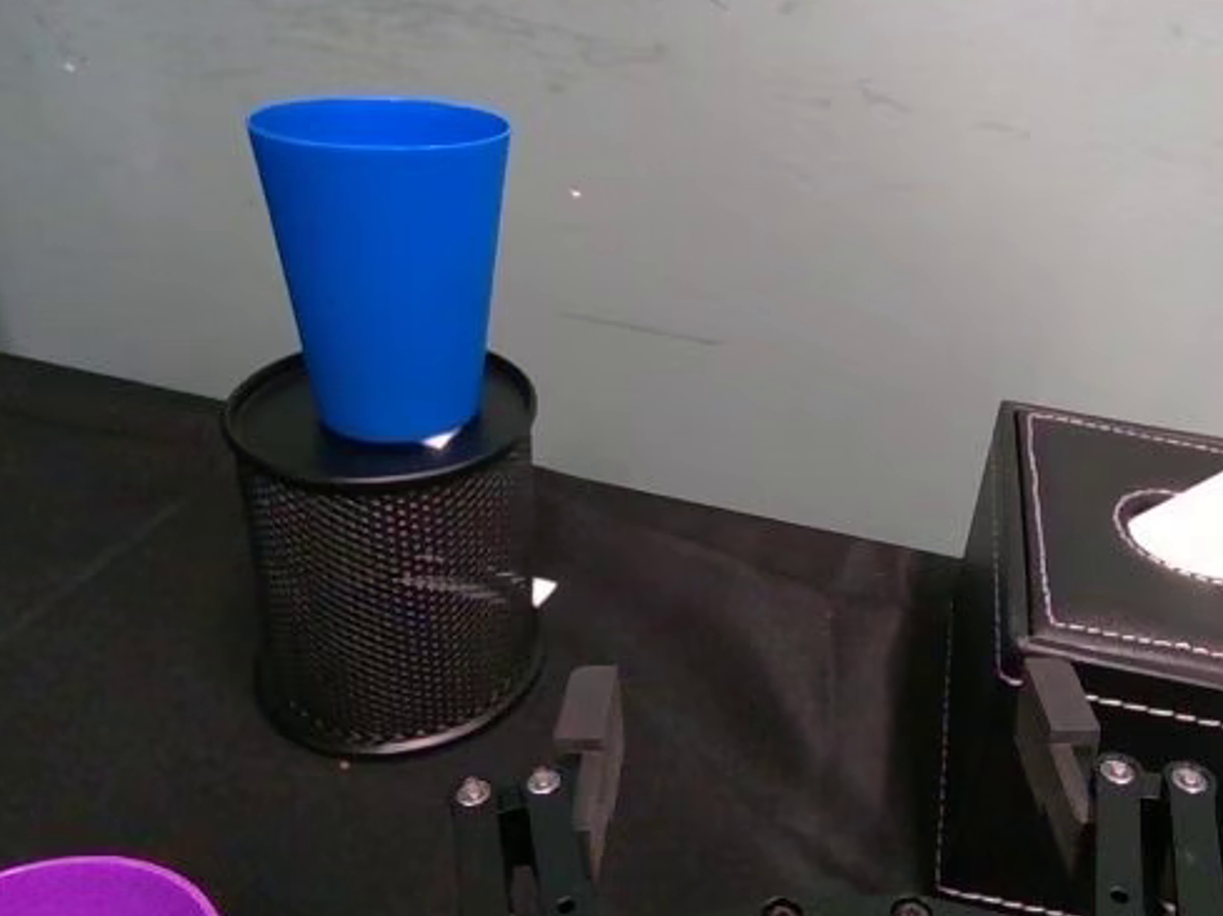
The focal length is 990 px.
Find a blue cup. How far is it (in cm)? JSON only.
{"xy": [381, 188], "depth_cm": 22.5}
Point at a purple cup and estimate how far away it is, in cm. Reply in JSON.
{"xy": [91, 914], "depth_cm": 16.4}
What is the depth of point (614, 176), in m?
0.656
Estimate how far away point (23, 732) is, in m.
0.280
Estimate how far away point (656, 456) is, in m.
0.743
